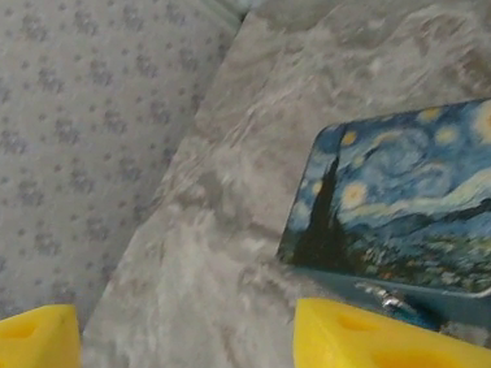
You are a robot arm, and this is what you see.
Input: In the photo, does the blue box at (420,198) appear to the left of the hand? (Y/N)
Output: N
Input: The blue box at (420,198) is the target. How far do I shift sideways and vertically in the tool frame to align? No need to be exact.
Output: right 15 centimeters; down 11 centimeters
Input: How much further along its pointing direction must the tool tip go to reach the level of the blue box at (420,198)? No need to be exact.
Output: 20 centimeters
